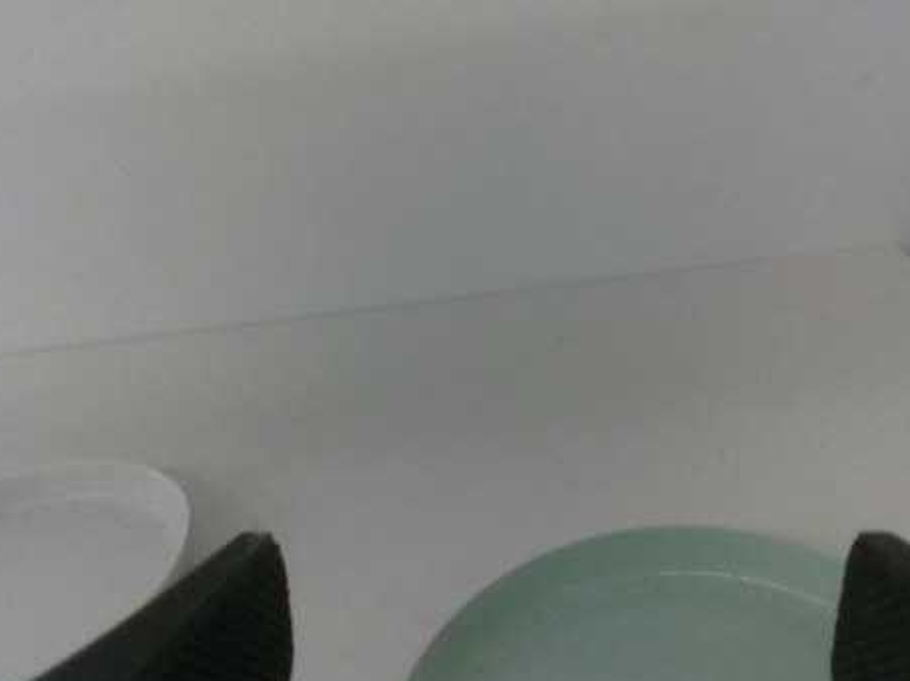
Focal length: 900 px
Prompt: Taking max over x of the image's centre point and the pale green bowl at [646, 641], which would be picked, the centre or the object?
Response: the object

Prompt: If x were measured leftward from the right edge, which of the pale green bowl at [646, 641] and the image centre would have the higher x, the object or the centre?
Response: the centre

